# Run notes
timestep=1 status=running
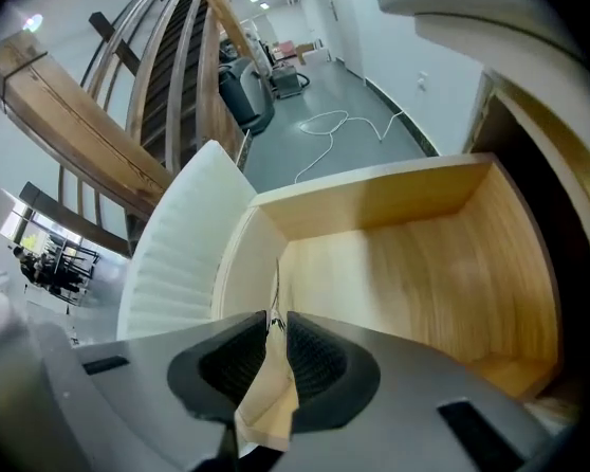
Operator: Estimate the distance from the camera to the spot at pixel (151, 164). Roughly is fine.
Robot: About 0.38m
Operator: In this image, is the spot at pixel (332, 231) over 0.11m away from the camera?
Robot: Yes
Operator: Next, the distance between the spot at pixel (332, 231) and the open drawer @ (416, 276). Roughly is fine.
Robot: About 0.13m
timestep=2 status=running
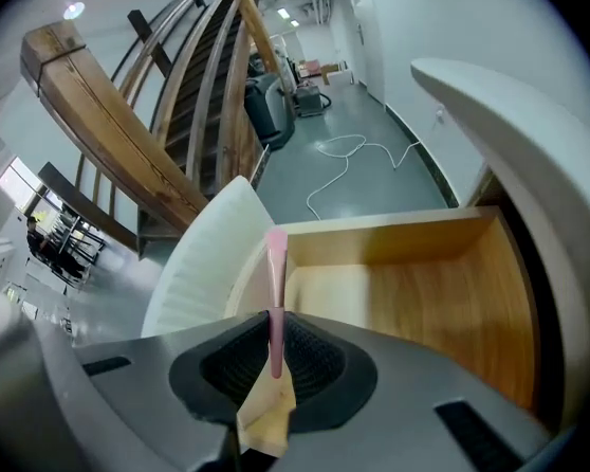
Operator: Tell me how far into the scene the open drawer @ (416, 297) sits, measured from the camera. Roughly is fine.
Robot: About 0.20m
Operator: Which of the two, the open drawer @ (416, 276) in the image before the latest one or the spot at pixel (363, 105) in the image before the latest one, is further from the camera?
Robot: The spot at pixel (363, 105) in the image before the latest one
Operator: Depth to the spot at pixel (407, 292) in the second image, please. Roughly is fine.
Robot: About 0.21m
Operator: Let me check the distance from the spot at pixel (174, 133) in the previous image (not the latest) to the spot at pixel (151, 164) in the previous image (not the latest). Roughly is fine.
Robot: About 0.25m
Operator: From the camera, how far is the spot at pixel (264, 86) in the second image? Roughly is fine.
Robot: About 1.08m
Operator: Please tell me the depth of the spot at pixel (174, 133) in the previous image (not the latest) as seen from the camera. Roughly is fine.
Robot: About 0.51m
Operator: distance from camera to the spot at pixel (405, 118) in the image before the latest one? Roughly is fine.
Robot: About 0.92m
